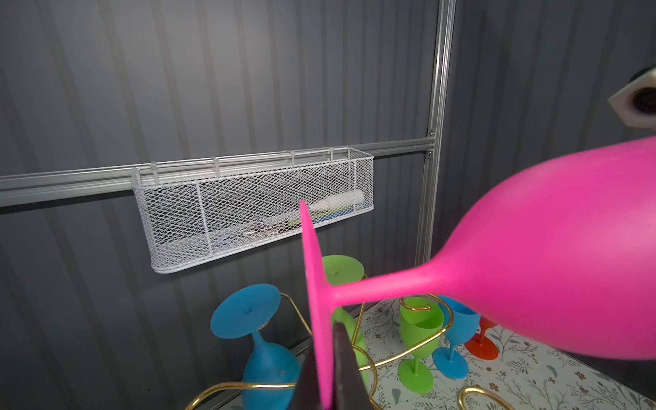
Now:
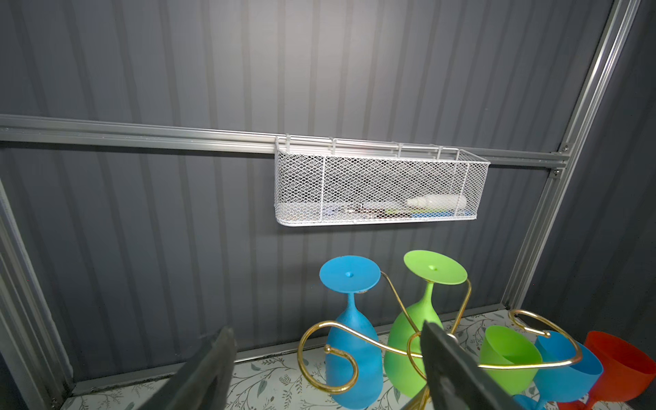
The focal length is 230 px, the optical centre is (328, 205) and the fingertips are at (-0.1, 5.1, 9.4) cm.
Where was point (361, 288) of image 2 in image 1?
[260, 323]
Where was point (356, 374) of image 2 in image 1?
out of view
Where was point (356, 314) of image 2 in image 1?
[266, 348]
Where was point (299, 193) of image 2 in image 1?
[178, 229]
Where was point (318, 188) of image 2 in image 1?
[201, 218]
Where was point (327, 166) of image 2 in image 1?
[204, 192]
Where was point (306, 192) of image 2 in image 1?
[187, 226]
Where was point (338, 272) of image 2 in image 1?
[232, 313]
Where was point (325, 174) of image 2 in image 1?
[203, 202]
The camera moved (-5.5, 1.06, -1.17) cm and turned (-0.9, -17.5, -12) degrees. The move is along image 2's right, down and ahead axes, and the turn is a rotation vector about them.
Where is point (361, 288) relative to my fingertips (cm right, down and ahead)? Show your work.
Match in image 1: (260, 323)
Lens distortion: small
With the camera's turn undone = (260, 323) rotated by (0.9, 17.5, 12) degrees = (311, 304)
Shift in x = 311 - 361 = -50 px
Pixels from centre = 311 - 328 = -17 px
Depth = (focal length * move right - pixels from centre * move ahead) / shift = (230 * (-5.5) - (-17) * (-1.17)) / (-50) = (-1265 - 19.89) / (-50) = -1284.89 / (-50) = 25.7 cm
Right of the camera ~ 3.7 cm
Down from the camera ~ 8.6 cm
Offset = (right, down, depth) - fingertips = (3.7, 8.6, 25.7) - (-0.1, 5.1, 9.4) = (3.8, 3.5, 16.3) cm
Would the fingertips close on that exact spot? no
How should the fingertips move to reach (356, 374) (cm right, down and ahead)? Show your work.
Match in image 1: out of view, so can't triangulate
Depth by eye ~ 24.9 cm
Right of the camera ~ 3.1 cm
Down from the camera ~ 17.1 cm
Offset = (right, down, depth) - fingertips = (3.1, 17.1, 24.9) - (-0.1, 5.1, 9.4) = (3.2, 12.0, 15.5) cm
Would the fingertips close on that exact spot? no
